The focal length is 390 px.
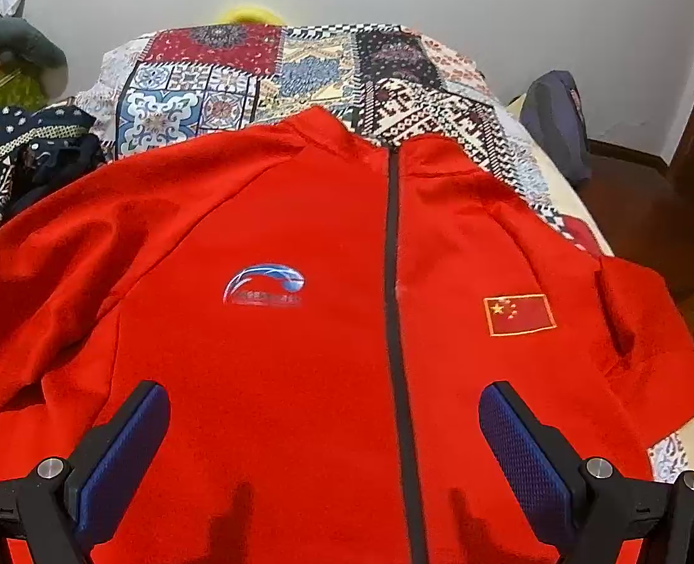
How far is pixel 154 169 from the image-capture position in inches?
12.78

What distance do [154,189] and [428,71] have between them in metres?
0.481

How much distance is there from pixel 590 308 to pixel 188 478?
13.17 inches

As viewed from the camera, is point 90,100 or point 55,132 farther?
point 90,100

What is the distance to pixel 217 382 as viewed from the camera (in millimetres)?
224

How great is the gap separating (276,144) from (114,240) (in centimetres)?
18.1

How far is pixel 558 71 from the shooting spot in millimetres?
1203

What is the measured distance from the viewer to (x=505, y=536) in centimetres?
16.2

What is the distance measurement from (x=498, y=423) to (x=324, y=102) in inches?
20.73

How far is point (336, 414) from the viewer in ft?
0.718

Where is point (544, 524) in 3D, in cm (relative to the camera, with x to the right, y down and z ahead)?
(4.6, 5.5, 6.8)

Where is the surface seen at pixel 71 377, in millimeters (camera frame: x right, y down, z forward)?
(-183, 65, 205)

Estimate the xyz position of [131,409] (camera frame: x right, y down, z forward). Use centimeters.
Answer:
(-5.6, 3.4, 8.6)

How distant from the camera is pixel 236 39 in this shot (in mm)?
607

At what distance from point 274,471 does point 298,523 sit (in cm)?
3.3

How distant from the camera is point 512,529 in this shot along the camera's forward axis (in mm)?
165

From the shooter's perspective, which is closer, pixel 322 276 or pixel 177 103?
pixel 322 276

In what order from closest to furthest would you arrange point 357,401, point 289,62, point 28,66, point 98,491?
1. point 98,491
2. point 357,401
3. point 289,62
4. point 28,66

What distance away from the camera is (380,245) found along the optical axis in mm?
322

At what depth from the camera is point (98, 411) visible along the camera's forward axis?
7.53 inches

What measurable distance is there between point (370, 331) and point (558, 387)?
0.146 metres

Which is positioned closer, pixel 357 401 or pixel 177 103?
pixel 357 401

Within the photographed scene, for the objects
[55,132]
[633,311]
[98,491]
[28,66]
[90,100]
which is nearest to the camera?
[98,491]
